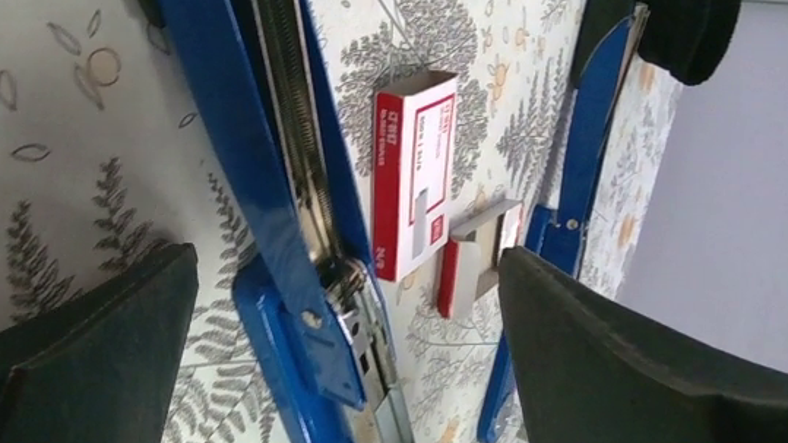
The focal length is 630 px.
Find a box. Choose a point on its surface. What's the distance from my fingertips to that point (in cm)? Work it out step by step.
Where the fingertips would meet: pixel (347, 258), depth ≈ 14.9 cm
Box: pixel (415, 103), depth ≈ 20.1 cm
Forward = object depth - fingertip depth = 20.1 - 14.9 = 5.2 cm
Right of the fingertips ≈ 2.1 cm
Down from the fingertips ≈ -4.3 cm
Straight-line distance = sqrt(forward^2 + right^2 + down^2) = sqrt(5.2^2 + 2.1^2 + (-4.3)^2) = 7.1 cm
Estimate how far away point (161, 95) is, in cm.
13.4
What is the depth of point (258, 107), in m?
0.125
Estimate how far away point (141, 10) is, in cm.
12.6
